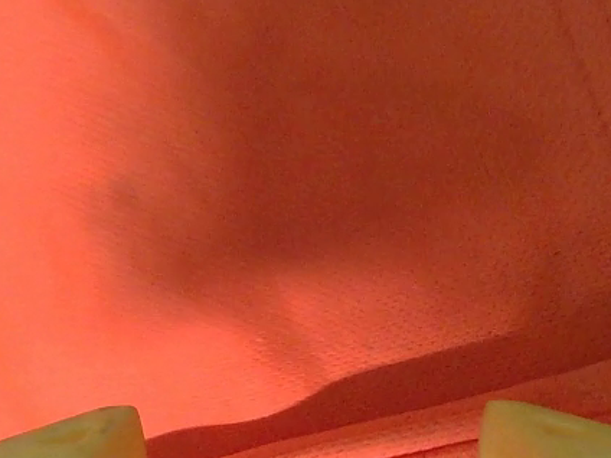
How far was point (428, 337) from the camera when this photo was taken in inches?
4.44

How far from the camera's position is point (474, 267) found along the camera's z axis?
0.11 meters

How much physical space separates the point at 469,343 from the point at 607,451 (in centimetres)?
3.9

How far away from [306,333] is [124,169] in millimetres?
55

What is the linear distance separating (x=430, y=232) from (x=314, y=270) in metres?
0.02

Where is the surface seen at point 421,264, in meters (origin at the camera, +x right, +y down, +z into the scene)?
(0.023, 0.007, 0.110)

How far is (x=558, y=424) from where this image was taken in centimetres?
8.1

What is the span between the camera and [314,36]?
11.1 centimetres

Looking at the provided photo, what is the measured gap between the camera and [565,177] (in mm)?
104

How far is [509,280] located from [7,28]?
0.13 metres

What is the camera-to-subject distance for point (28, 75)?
5.27 inches

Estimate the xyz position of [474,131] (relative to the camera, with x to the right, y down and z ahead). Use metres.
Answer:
(0.032, -0.018, 0.106)

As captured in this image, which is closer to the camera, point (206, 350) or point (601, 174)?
point (601, 174)

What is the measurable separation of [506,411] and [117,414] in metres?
0.06

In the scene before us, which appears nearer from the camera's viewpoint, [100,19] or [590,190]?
[590,190]

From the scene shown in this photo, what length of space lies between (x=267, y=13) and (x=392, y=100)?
31mm

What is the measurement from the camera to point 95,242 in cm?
13.3

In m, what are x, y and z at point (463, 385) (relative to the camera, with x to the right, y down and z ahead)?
(0.031, 0.031, 0.112)

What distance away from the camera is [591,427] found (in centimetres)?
7.9

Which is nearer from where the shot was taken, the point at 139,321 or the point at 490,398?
the point at 490,398

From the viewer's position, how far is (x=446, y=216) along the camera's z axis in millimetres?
108
